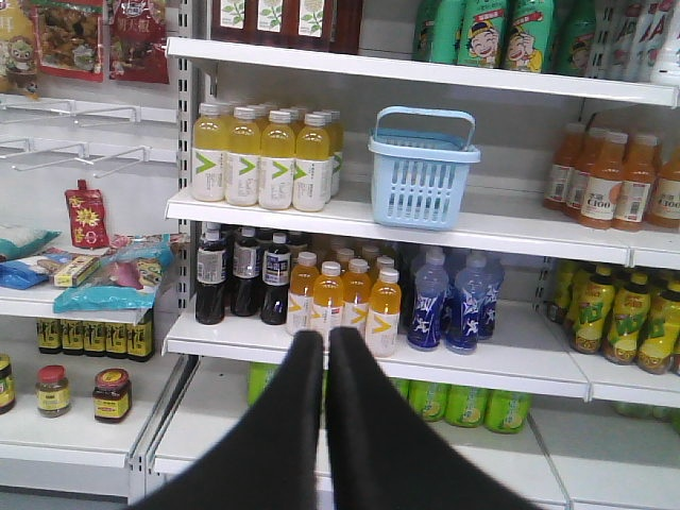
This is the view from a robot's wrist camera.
**Using depth, how far is the spot at [566, 150] from the basket located at [420, 168]?**
46.0 cm

**How far does the basket located at [420, 168] lie from the point of view of this shot?**
93.1 cm

**How far does the camera sit from the spot at [132, 345]?**
142.9 cm

**Work out how far the spot at [566, 150] is from the camera's viewpoint.**
118.9 cm

**If I'm looking through this camera, how far away is the spot at [664, 375]?**
112.8 cm

